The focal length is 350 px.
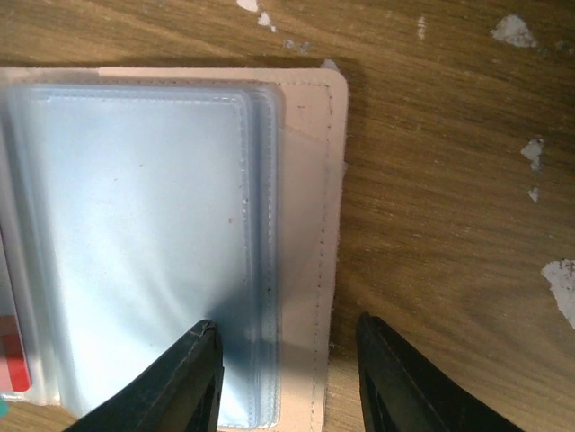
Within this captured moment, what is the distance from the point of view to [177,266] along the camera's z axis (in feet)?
0.31

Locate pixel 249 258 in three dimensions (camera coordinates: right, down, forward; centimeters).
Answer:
(-1.0, 1.1, 9.2)

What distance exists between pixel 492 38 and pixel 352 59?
0.096 feet

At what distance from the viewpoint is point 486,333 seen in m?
0.09

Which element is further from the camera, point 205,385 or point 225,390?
point 225,390

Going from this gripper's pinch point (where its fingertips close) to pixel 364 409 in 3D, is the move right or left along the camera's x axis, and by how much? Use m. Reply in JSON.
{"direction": "right", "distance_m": 0.018}

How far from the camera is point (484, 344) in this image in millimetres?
92

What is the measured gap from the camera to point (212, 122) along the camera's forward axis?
0.08m

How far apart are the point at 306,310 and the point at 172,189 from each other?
4.8 centimetres

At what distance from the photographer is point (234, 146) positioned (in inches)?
3.34

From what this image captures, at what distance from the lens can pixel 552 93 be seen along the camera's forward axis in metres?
0.07

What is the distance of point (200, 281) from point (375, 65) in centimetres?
6.9

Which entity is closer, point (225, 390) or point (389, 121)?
point (389, 121)

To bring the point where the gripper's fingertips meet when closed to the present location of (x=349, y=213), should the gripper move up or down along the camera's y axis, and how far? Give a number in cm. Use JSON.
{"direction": "up", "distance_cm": 3.4}

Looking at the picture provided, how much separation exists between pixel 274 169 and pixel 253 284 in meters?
0.03

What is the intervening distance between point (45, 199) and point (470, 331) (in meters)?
0.12

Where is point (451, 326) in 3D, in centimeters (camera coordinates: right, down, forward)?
(4.3, 2.9, 9.2)

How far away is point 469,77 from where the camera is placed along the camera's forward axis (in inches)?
2.99

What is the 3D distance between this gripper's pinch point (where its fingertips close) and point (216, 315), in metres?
0.02

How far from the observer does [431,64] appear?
7.6 centimetres

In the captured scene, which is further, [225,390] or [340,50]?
[225,390]

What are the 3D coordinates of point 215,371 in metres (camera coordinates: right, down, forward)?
(-0.018, 0.038, 0.086)

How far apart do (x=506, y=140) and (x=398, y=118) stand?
24 millimetres

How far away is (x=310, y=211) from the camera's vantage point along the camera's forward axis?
0.09 m

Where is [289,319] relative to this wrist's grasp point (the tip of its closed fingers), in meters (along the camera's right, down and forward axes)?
(0.000, -0.005, 0.002)
